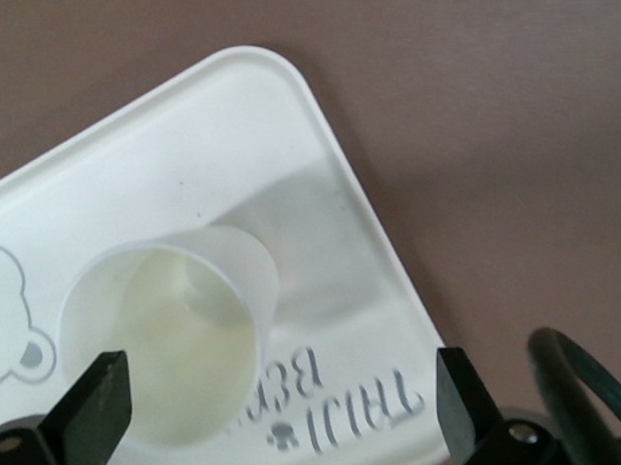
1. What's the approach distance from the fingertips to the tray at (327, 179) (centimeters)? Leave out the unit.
9.5
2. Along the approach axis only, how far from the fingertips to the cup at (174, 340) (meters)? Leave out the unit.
0.073
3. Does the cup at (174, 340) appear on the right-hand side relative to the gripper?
Nope.
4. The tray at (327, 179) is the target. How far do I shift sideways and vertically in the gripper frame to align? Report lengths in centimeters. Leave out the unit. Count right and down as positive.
1.7, -4.3
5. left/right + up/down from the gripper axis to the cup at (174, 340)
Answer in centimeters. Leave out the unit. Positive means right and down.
-5.4, 2.9
